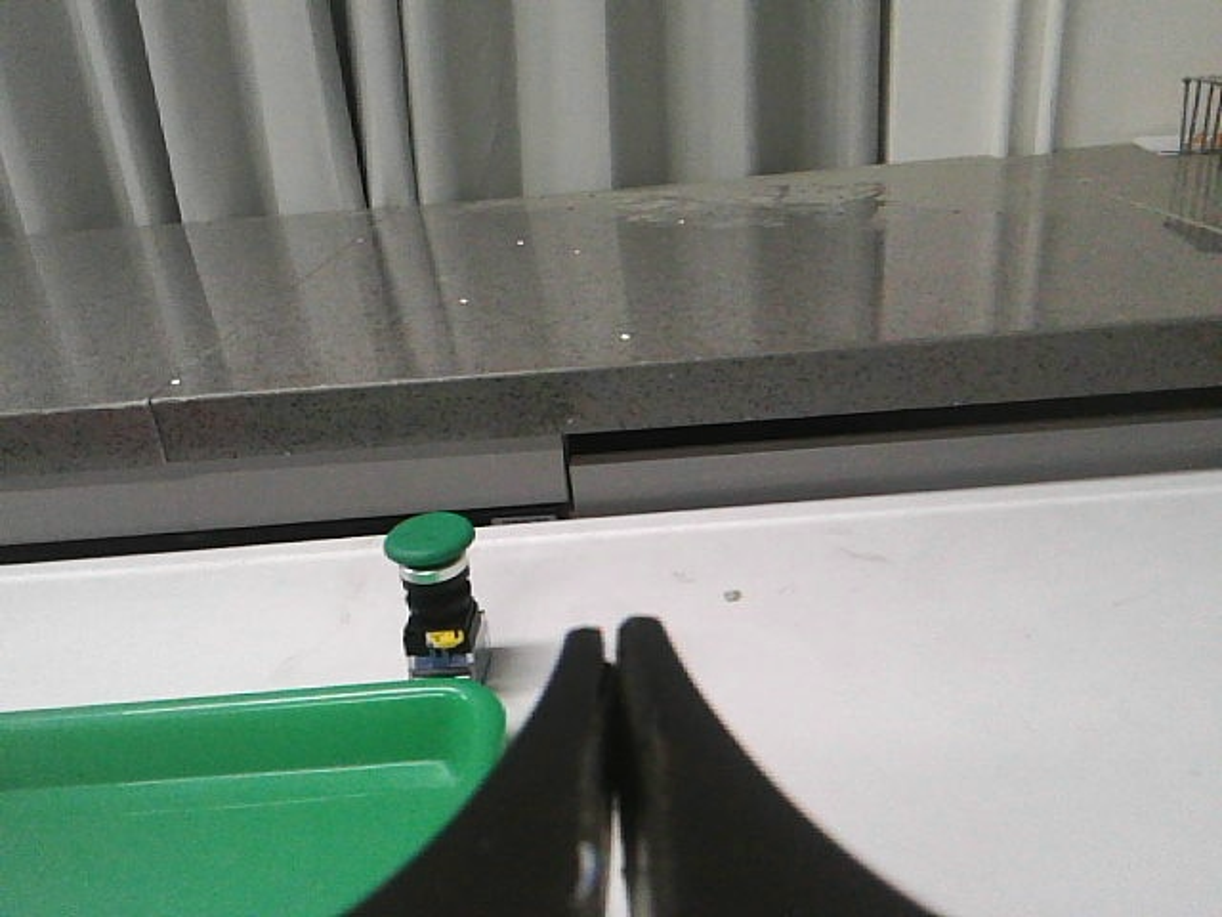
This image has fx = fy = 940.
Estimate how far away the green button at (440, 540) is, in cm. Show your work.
True span ≈ 3.7 cm
Opposite edges: (386, 540), (472, 540)
Apparent span = 472 - 386 = 86 px
Distance from the camera = focal length · true span / apparent span = 940 · 3.7 / 86 = 40.4 cm
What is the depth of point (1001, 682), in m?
0.398
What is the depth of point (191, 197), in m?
1.113
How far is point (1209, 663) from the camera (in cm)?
39.9
